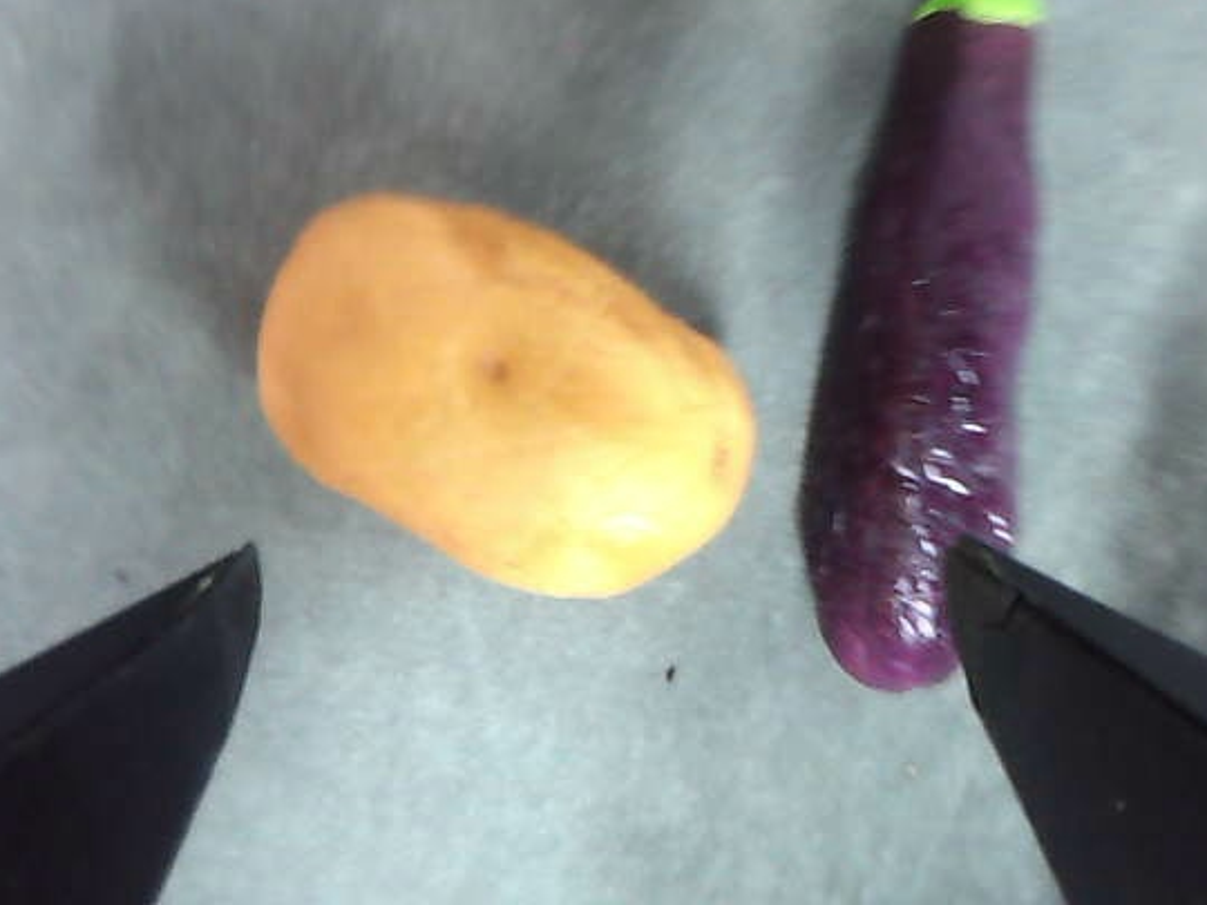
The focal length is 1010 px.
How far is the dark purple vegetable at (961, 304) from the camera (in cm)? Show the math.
Physical size ≈ 3.9 cm
Edge pixels: (838, 295), (1028, 309)
Size in pixels = √((1028 - 838)² + (309 - 295)²) = 191 px
Distance from the camera = focal length · physical size / size in pixels = 1010 · 3.9 / 191 = 20.6 cm
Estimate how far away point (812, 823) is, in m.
0.25
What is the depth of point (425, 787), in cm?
21.4
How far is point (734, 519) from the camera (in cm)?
23.2
